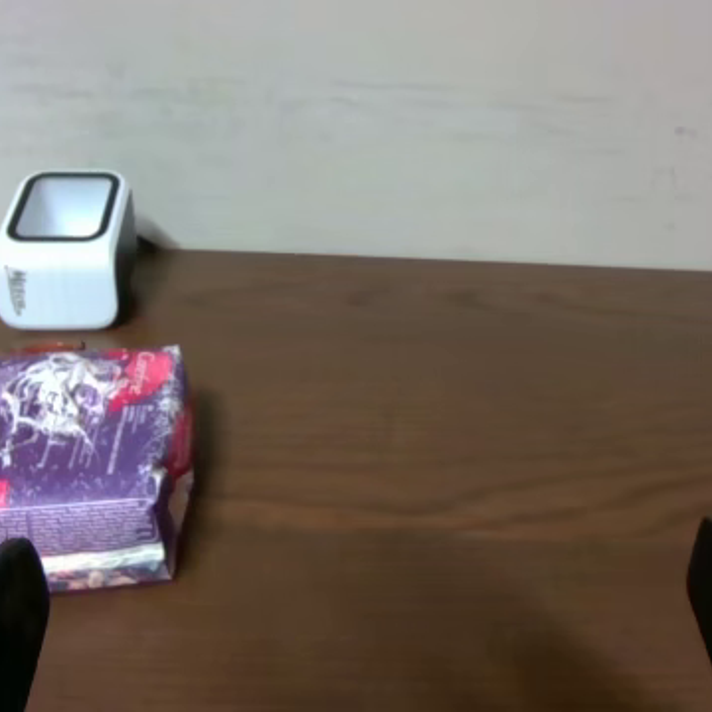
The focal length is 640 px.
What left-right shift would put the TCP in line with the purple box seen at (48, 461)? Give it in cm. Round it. left by 13
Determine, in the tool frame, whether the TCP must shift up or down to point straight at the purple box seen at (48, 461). down
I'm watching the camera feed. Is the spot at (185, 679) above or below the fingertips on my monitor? below
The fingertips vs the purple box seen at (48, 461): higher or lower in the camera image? lower
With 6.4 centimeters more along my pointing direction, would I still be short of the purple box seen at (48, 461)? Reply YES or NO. YES
